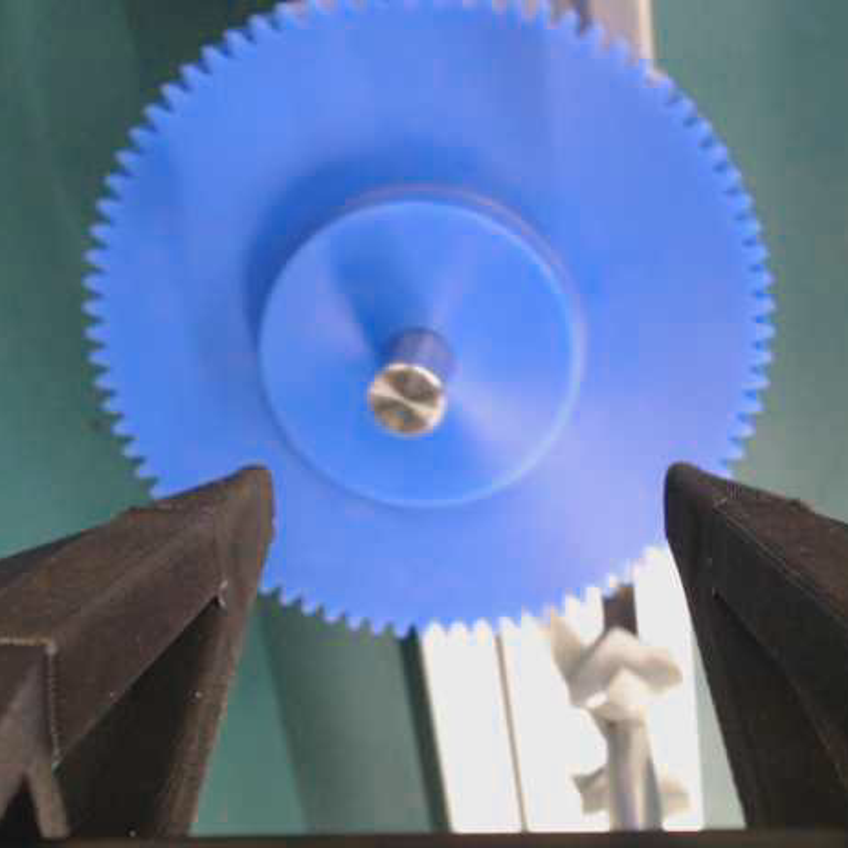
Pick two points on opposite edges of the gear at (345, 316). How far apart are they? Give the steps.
Physical size: about 11.7 cm
Edge pixels: (92, 316), (766, 316)
Apparent size = 766 - 92 = 674 px
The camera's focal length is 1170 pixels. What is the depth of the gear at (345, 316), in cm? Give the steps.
Distance = focal length * physical size / apparent size = 1170 * 11.7 / 674 = 20.3 cm
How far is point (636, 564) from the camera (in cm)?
21.8
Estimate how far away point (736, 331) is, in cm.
20.0
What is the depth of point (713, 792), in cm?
31.0
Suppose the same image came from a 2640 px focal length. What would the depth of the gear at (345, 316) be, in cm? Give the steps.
Distance = focal length * physical size / apparent size = 2640 * 11.7 / 674 = 45.8 cm
